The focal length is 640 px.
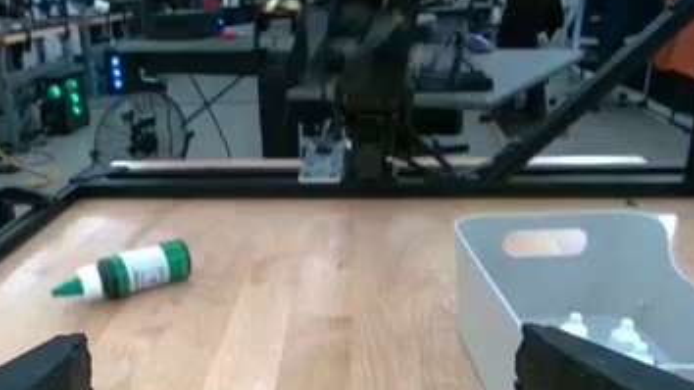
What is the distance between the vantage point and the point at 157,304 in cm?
50.6

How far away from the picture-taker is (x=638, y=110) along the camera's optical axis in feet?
15.309

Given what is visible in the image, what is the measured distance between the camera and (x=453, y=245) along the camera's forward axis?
2.056 ft

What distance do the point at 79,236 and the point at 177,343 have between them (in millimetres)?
267

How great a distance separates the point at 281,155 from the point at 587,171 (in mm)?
556

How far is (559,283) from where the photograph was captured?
18.48 inches

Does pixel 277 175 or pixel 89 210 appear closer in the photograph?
pixel 89 210

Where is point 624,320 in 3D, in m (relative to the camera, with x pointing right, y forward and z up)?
(0.182, 0.452, -0.084)

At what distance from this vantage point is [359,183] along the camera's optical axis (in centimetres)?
76.4

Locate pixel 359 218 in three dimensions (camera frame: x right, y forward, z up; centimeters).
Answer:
(1.1, 69.8, -2.6)

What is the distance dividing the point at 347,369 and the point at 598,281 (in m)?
0.186

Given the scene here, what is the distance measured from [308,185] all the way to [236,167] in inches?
4.75

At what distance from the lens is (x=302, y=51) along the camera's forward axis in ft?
1.818

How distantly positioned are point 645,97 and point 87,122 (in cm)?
403.5

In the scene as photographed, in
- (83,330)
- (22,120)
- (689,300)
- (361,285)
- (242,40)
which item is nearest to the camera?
(689,300)

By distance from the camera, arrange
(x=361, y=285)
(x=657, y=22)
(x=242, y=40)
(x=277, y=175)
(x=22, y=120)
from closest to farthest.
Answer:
(x=361, y=285) → (x=657, y=22) → (x=277, y=175) → (x=242, y=40) → (x=22, y=120)

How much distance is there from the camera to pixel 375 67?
0.552 meters

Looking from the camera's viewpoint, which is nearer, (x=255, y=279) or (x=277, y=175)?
(x=255, y=279)

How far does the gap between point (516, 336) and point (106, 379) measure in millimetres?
262

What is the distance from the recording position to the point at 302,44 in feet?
1.819

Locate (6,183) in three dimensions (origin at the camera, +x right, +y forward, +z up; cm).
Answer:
(-205.5, 357.4, 8.0)

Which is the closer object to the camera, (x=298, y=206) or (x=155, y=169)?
(x=298, y=206)

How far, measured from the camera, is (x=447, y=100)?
3.248 feet
